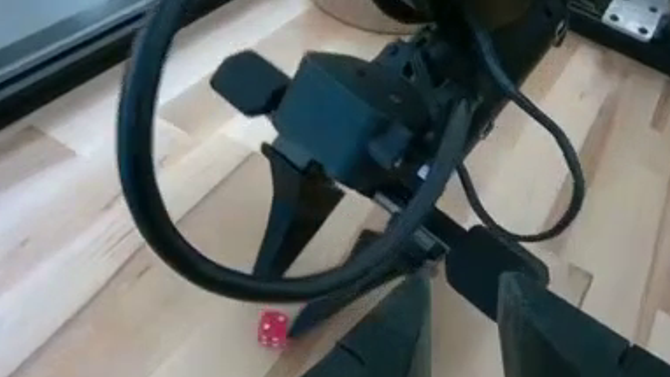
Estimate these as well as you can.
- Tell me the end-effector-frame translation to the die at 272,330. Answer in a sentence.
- Relative to the jaws and in their own frame, the die at 272,330 is 86 millimeters to the left, 112 millimeters down and 157 millimeters forward.
